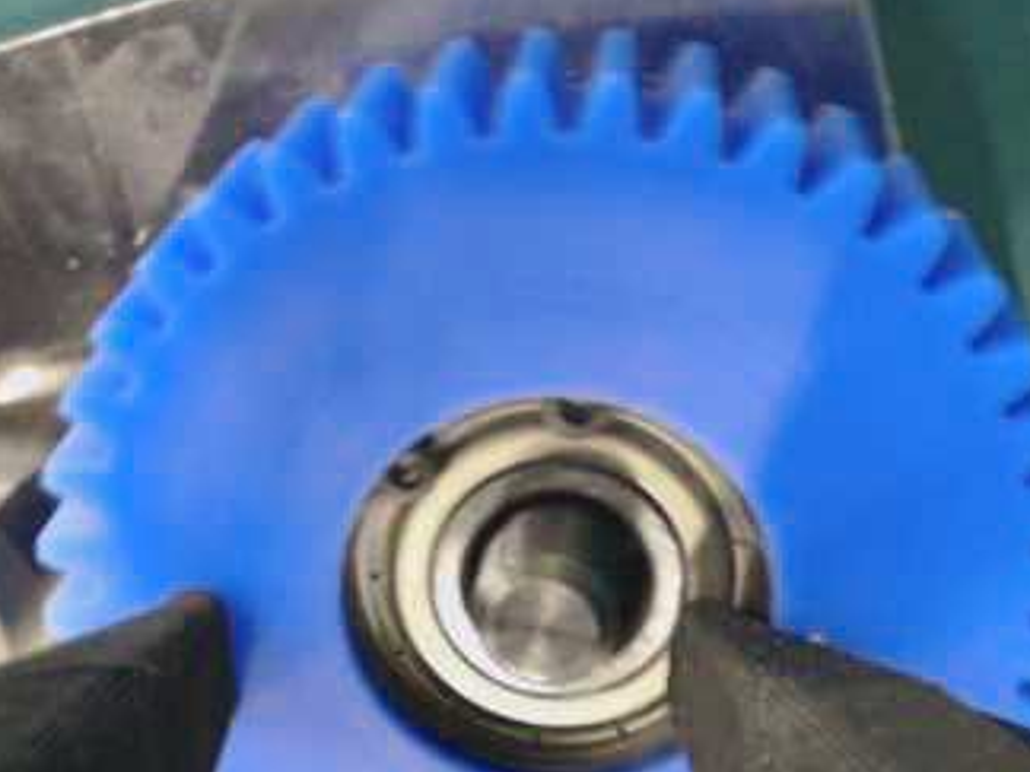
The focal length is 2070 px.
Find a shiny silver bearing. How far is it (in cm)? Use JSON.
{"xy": [535, 544], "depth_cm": 16.6}
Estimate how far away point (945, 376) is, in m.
0.153
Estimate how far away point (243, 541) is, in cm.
16.5
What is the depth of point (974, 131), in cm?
22.2
